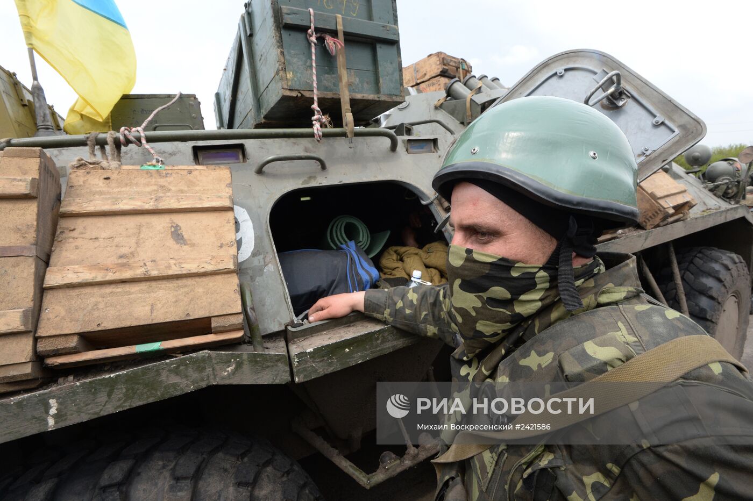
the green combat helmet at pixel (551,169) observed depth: 65.3 centimetres
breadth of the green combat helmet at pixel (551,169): 27.1 centimetres
